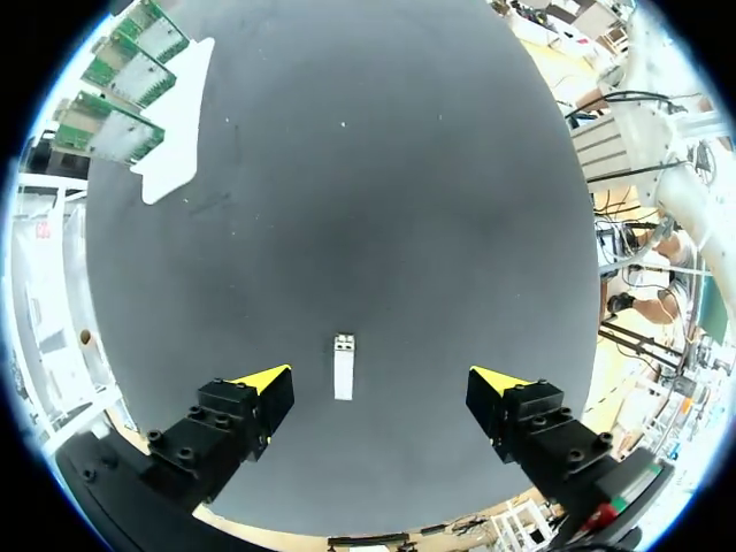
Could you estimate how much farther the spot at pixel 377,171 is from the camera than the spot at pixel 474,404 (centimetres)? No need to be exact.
It's 7 cm deeper.

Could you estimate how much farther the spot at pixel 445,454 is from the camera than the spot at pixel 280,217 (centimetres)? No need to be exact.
It's 3 cm deeper.

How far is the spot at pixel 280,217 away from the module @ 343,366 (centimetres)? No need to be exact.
Just about 12 cm.

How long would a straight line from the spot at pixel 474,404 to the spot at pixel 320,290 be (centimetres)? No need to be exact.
Straight line: 13 cm.

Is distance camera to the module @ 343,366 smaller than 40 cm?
Yes.

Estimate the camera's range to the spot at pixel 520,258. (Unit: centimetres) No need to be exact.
Its depth is about 18 cm.

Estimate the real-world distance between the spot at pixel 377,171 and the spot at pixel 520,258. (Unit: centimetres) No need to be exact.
13 cm or so.

